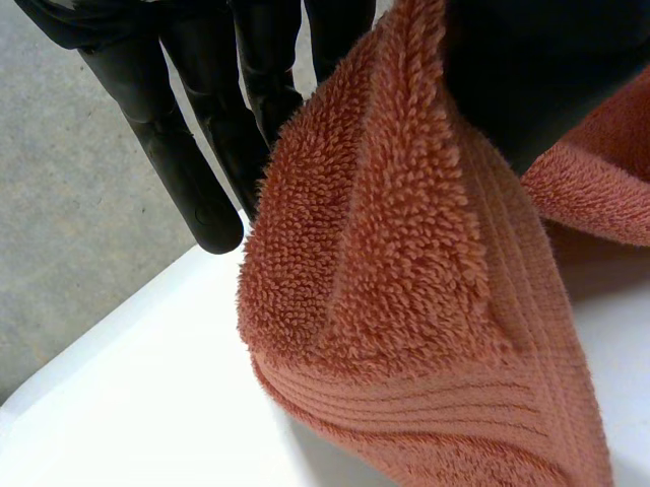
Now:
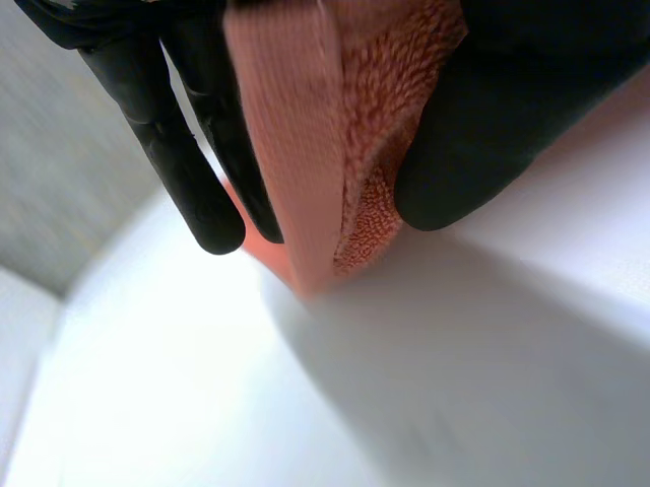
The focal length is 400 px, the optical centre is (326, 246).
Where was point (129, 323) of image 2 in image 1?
[41, 447]
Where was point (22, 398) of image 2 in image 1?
out of view
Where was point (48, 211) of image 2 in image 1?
[7, 319]
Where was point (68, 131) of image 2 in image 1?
[42, 252]
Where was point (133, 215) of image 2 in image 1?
[87, 326]
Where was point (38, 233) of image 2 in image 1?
out of view
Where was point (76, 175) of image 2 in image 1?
[41, 288]
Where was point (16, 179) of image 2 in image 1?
out of view
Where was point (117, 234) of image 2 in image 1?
[68, 343]
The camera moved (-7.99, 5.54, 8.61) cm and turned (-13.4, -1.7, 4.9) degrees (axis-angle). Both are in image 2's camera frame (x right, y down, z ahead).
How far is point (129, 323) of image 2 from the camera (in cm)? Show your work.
Same point in image 1: (41, 447)
Lens distortion: small
Without the rotation = (41, 447) rotated by (13.4, 1.7, -4.9) degrees = (94, 358)
Shift in x = 94 - 129 = -35 px
Pixels from centre = 94 - 326 = -232 px
Depth = (focal length * move right - pixels from centre * move ahead) / shift = (400 * (-7.99) - (-232) * 8.61) / (-35) = (-3196 - (-1997.52)) / (-35) = -1198.48 / (-35) = 34.2 cm
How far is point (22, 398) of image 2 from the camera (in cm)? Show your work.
Same point in image 1: out of view, so can't triangulate
Depth by eye ~ 37.8 cm
